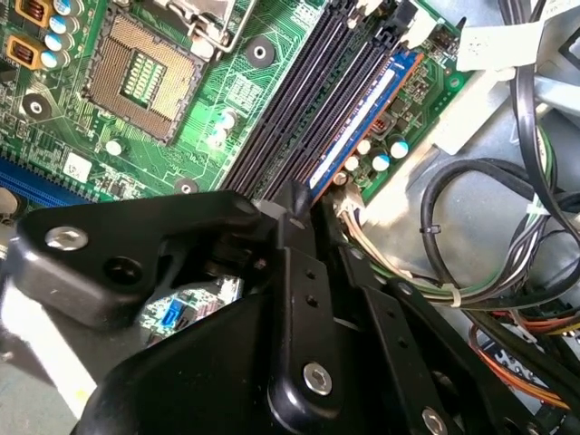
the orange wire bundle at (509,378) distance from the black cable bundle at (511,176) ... 10.5 cm
